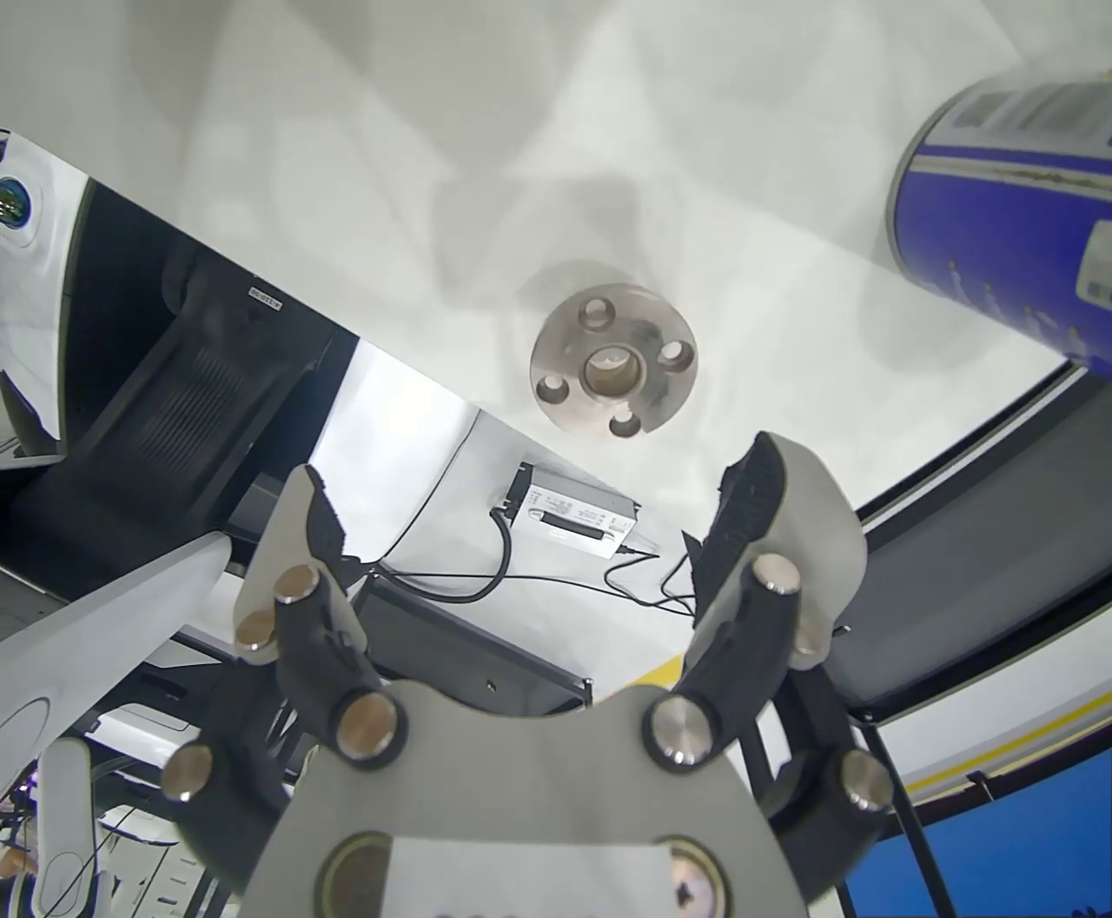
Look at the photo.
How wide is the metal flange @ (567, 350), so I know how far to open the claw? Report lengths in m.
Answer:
0.055 metres
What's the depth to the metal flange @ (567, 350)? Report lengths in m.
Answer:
0.140 metres
